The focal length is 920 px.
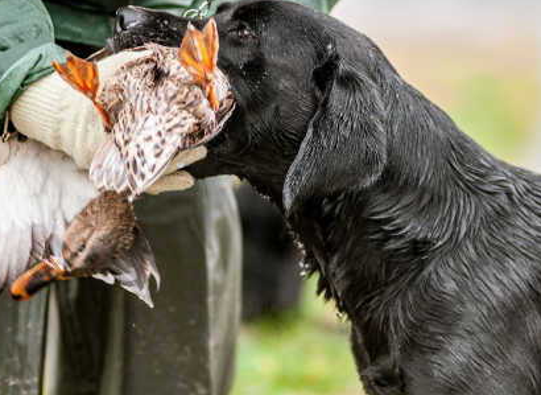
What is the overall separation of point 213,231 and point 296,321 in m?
4.54

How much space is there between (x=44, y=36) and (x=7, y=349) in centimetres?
95

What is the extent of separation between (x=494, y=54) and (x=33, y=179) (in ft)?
116

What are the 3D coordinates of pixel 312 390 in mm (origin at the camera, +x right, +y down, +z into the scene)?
(284, 1317, 6272)

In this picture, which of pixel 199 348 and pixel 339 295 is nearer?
pixel 339 295

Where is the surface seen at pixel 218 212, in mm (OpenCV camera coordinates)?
(-179, 50, 3194)

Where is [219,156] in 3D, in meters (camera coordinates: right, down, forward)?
(-0.13, -0.10, 2.37)

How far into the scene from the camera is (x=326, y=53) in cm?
233

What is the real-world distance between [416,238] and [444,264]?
0.10 m

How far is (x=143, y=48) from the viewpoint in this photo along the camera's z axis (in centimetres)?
224

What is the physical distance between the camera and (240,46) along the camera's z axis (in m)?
2.35

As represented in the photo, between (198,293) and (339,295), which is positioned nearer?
(339,295)

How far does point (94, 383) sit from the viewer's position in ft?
10.0

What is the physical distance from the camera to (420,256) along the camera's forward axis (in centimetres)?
232

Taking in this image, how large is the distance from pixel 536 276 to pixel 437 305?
11.8 inches

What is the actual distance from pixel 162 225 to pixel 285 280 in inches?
190

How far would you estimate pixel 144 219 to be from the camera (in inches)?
115

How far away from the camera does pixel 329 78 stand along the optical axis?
7.57 feet

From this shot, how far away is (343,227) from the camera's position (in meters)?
2.37

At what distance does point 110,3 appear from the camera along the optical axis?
2.78 meters

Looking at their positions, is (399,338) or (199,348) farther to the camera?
(199,348)
